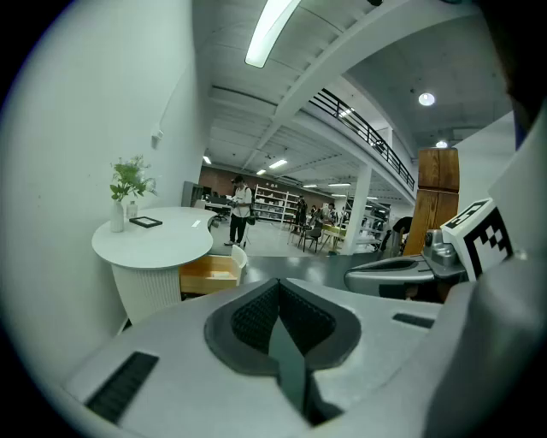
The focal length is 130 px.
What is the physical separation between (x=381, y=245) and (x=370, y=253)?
101.3 cm

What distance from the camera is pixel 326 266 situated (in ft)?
7.25

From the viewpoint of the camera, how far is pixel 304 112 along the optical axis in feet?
6.10

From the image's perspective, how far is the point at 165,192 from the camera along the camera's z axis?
1.05 metres

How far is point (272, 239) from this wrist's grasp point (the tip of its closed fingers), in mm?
3836

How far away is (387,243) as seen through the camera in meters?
4.03

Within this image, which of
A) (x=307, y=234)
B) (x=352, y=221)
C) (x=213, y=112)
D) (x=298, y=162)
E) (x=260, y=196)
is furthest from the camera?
(x=260, y=196)

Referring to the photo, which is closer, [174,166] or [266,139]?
[174,166]

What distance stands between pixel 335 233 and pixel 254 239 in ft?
7.69

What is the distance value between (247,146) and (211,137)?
3.660 ft

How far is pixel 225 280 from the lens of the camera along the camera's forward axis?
0.49 m

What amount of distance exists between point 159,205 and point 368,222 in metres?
5.25

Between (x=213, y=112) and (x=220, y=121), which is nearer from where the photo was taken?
(x=213, y=112)

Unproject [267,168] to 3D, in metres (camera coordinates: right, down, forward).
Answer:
(-0.325, -1.861, 4.791)

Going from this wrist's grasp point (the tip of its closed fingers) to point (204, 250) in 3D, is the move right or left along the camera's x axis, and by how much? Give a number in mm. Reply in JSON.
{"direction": "left", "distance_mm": 281}

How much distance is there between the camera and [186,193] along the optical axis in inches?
63.35

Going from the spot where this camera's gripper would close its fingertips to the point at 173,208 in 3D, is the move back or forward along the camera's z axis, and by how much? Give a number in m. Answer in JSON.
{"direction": "forward", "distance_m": 0.909}

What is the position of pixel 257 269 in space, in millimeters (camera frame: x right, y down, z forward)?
(-246, 742, 1696)

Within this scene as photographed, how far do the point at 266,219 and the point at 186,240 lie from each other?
506.3 cm

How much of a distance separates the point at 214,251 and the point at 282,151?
10.788 ft

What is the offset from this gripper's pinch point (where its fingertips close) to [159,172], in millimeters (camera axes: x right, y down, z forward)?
(-1009, -432, 748)

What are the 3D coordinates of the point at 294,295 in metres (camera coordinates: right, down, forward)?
(0.013, 0.056, 0.082)

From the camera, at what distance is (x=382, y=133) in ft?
9.22

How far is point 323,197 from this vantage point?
5.48 metres

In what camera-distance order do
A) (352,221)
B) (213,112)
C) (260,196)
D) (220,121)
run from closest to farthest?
1. (213,112)
2. (220,121)
3. (352,221)
4. (260,196)

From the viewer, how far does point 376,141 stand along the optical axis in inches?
115.53

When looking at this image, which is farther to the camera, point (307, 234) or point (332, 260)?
point (307, 234)
